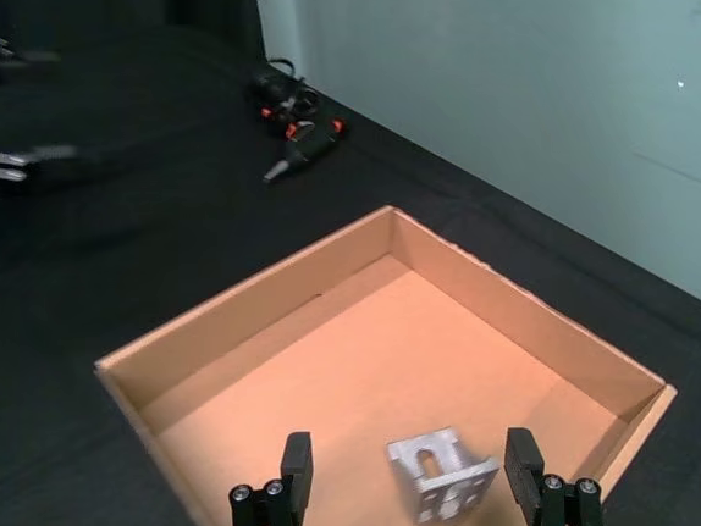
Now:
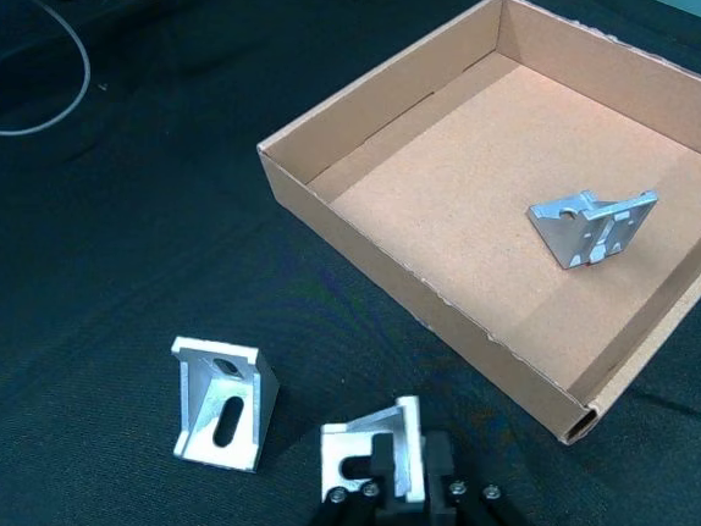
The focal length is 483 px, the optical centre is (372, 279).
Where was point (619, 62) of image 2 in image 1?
[494, 288]
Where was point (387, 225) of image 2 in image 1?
[236, 451]
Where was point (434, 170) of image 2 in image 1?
[300, 385]
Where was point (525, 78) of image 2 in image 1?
[413, 285]
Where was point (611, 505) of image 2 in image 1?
out of view
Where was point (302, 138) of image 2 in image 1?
[155, 351]
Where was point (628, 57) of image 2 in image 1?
[502, 287]
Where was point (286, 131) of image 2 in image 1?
[135, 346]
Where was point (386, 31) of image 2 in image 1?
[290, 222]
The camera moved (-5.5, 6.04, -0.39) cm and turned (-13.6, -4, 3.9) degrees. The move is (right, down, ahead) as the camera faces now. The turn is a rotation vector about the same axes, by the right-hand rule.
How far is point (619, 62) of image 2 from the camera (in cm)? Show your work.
Same point in image 1: (494, 288)
Lens distortion: small
Without the rotation = (494, 288) rotated by (13.6, 4, -3.9) degrees = (531, 161)
Shift in y = 161 - 62 = 99 px
Pixels from centre = 161 - 279 = -118 px
Depth = (focal length · move down - pixels from centre · move ahead) / shift = (483 · 6.04 - (-118) · (-0.39)) / 99 = (2917.32 - 46.02) / 99 = 2871.3 / 99 = 29.0 cm
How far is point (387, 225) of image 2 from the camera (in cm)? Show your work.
Same point in image 1: (236, 451)
Lens distortion: small
Without the rotation = (236, 451) rotated by (13.6, 4, -3.9) degrees = (286, 335)
Shift in y = 335 - 225 = 110 px
Pixels from centre = 335 - 279 = 56 px
Depth = (focal length · move down - pixels from centre · move ahead) / shift = (483 · 6.04 - 56 · (-0.39)) / 110 = (2917.32 - (-21.84)) / 110 = 2939.16 / 110 = 26.7 cm
